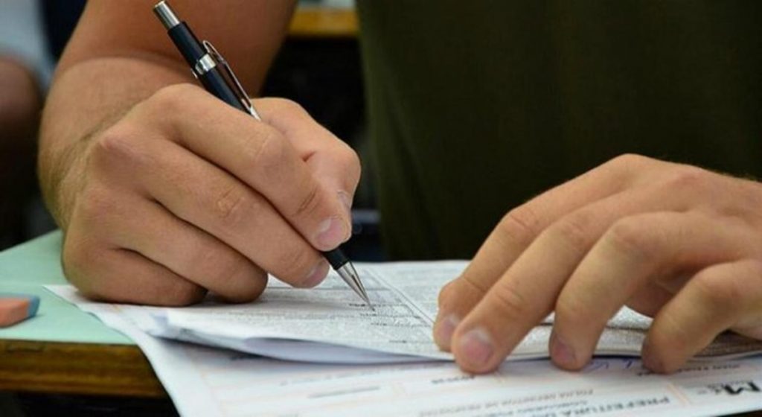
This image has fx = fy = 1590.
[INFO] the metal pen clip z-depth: 0.53 m.
